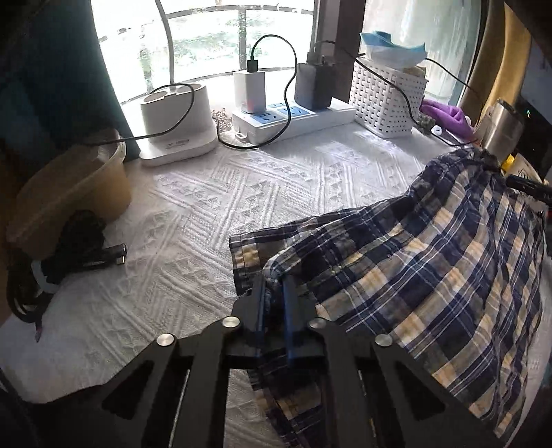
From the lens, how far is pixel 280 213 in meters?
0.17

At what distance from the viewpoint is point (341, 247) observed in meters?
0.14

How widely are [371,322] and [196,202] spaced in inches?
6.41

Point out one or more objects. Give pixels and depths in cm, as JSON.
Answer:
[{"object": "plaid pants", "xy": [431, 276], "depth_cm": 10.9}, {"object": "white textured table", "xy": [214, 207], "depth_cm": 17.5}]

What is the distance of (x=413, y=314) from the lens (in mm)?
100

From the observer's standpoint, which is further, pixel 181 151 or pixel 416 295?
pixel 181 151

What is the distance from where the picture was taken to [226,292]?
0.427 feet

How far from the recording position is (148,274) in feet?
0.43

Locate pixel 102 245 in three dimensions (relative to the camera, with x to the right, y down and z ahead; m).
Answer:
(-0.148, 0.014, 0.139)

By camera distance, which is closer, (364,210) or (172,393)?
(172,393)

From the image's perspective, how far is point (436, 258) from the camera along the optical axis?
11.6cm

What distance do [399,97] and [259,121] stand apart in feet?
0.65

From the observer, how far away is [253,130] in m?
0.22

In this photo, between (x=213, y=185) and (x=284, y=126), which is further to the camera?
(x=284, y=126)

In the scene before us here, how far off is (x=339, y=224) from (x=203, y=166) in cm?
15.1

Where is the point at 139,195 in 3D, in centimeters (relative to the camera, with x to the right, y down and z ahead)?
(-13.4, -3.4, 18.1)

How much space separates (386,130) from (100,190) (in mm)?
356

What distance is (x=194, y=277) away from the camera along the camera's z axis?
13.4cm
